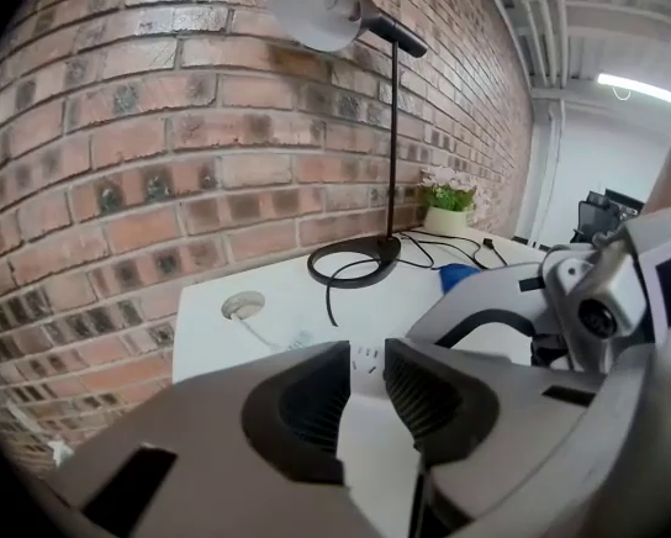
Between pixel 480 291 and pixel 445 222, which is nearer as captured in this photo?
pixel 480 291

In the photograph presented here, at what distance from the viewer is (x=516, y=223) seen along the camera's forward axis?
198.6cm

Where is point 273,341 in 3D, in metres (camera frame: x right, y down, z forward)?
(-0.067, 0.077, 0.193)

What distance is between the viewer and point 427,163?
0.45m

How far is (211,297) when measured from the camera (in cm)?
25.3

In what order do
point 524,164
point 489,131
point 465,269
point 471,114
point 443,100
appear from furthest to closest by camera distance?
1. point 524,164
2. point 489,131
3. point 471,114
4. point 443,100
5. point 465,269

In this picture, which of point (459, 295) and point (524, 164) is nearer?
point (459, 295)

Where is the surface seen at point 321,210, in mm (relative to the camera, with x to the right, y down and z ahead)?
(-29, -114, 352)

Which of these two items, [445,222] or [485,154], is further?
[485,154]

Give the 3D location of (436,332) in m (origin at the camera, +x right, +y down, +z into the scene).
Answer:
(0.056, 0.038, 0.095)

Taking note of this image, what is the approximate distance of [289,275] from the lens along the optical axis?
0.31 meters

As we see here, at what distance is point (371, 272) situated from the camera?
11.69 inches

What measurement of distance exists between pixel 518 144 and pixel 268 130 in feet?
7.36

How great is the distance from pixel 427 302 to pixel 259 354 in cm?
21.1

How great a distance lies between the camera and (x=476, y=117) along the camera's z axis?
49.7 centimetres

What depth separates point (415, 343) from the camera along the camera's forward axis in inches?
3.75

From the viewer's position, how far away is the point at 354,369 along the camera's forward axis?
6.40 inches

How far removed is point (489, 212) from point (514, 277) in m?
1.36

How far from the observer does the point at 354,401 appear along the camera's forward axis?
136 millimetres

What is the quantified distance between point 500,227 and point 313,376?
6.701 feet

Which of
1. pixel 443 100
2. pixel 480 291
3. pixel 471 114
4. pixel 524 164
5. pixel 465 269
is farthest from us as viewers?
pixel 524 164

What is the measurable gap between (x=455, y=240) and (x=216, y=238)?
0.54 m
